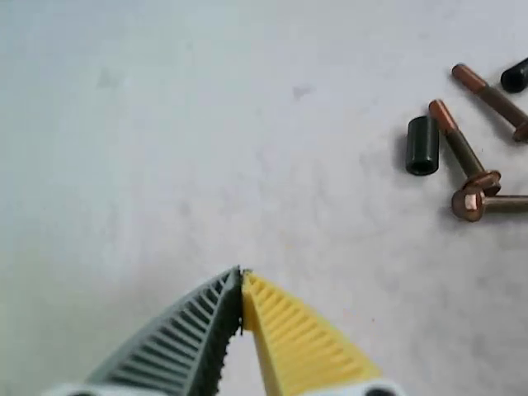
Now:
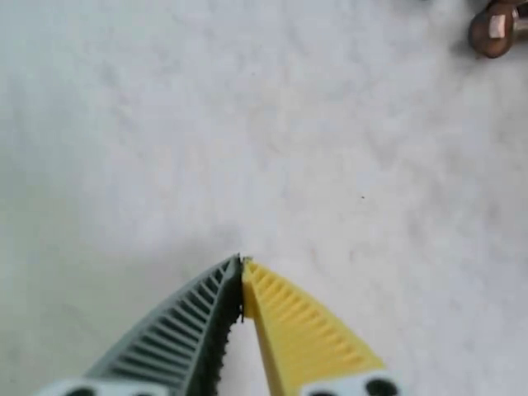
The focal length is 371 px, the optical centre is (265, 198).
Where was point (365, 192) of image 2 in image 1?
[376, 315]
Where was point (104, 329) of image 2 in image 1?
out of view
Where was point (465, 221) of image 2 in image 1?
[454, 346]
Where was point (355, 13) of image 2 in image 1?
[369, 182]
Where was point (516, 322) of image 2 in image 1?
out of view
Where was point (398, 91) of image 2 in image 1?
[400, 240]
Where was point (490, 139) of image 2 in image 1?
[471, 282]
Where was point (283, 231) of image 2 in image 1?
hidden
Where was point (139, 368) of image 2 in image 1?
on the gripper
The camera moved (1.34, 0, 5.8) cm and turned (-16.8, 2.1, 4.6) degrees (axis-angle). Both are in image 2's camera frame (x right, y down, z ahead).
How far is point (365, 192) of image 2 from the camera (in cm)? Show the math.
In image 1: (376, 315)
Lens distortion: small
With the camera's turn undone = (376, 315) rotated by (16.8, -2.1, -4.6) degrees = (361, 194)
Parallax in x = 361 - 365 = -4 px, too small to triangulate
Depth by eye ≈ 15.0 cm
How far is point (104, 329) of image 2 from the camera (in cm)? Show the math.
In image 1: out of view, so can't triangulate
Depth by eye ≈ 14.4 cm
